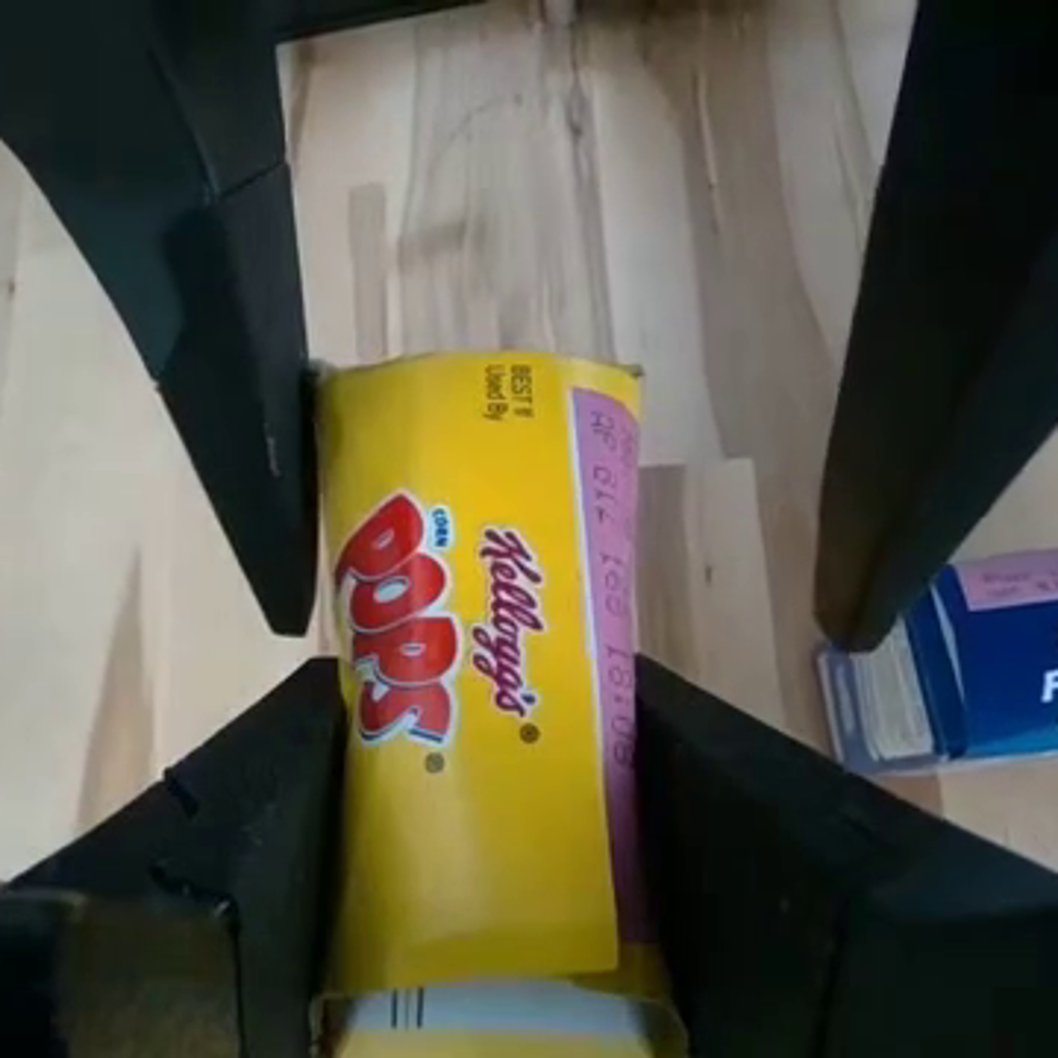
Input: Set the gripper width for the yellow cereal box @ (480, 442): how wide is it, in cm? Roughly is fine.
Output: 3 cm
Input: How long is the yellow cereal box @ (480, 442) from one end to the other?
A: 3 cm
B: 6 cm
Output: B
